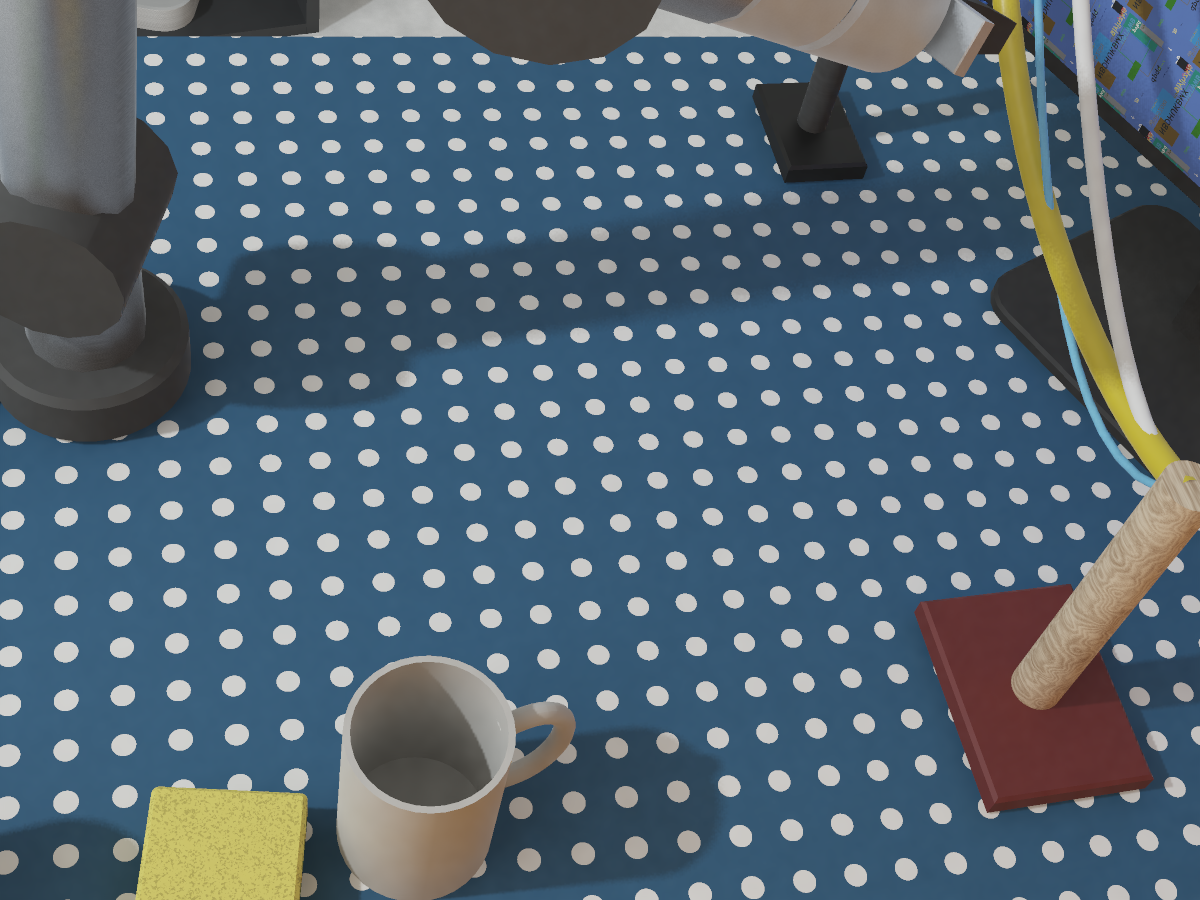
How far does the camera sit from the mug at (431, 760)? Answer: The camera is separated from the mug at (431, 760) by 79.7 cm.
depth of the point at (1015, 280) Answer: The camera sees the point at (1015, 280) at a depth of 103.3 cm.
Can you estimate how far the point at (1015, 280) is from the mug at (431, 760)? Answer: The direct distance between the mug at (431, 760) and the point at (1015, 280) works out to 48.0 cm.
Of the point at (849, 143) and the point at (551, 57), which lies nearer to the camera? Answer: Measured from the camera, the closer of the point at (849, 143) and the point at (551, 57) is the point at (551, 57).
